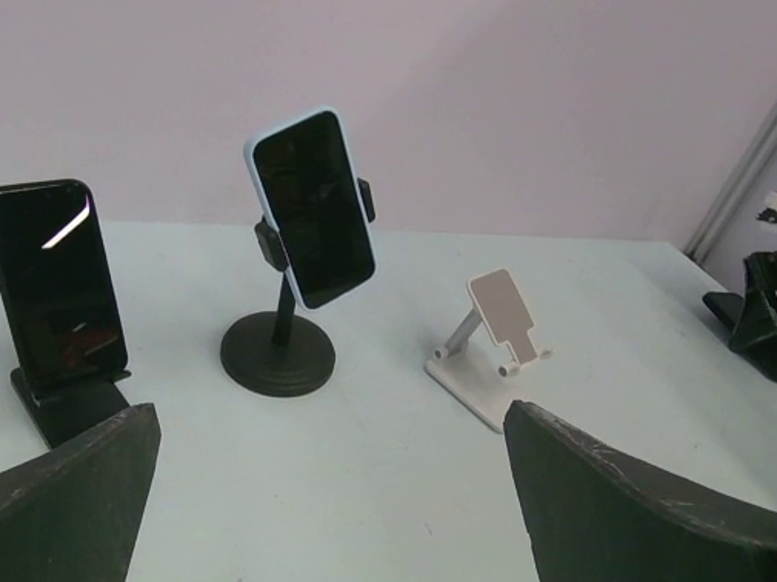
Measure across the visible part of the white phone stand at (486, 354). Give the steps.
Real size: about 11.7 cm
Edge pixels: (459, 399), (522, 299)
Apparent size = sqrt((522 - 459)^2 + (399 - 299)^2) = 118 px
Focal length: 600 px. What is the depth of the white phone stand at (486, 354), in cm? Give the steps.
Distance from the camera = focal length * real size / apparent size = 600 * 11.7 / 118 = 59.5 cm
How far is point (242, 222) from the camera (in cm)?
77.5
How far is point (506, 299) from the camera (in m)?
0.560
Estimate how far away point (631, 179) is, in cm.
89.1
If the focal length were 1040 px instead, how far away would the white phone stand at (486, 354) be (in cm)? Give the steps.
Distance from the camera = focal length * real size / apparent size = 1040 * 11.7 / 118 = 103.1 cm
